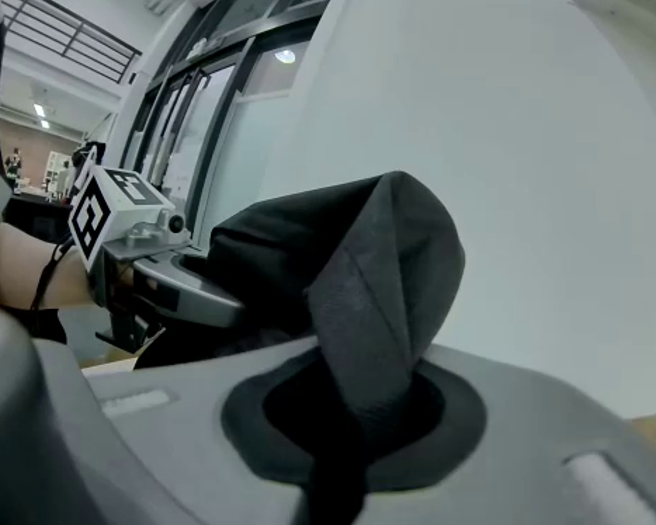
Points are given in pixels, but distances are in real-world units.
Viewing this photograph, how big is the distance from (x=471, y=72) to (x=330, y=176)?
54.8cm

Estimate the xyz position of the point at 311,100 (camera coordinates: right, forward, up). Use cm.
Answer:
(-7.2, 61.0, 55.7)

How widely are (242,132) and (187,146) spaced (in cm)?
63.4

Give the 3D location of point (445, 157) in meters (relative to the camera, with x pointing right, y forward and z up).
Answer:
(0.303, 0.453, 0.266)

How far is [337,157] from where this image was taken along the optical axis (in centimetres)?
58.2

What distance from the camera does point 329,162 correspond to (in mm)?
594

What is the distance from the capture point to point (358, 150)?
0.553 metres

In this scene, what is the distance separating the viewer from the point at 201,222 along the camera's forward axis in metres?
1.340

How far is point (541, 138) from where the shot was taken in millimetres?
331

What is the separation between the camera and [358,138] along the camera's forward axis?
21.71 inches

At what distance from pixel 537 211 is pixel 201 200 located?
168.4 cm

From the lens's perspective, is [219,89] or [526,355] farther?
[219,89]

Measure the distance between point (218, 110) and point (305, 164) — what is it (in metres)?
1.137

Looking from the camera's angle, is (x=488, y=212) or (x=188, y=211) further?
(x=188, y=211)

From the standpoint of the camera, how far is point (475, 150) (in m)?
0.418

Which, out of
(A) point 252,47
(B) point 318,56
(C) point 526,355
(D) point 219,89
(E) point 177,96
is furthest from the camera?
(E) point 177,96

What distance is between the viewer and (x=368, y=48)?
1.689 ft

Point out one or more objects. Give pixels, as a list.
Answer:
- backpack (270,251)
- white wall (563,155)
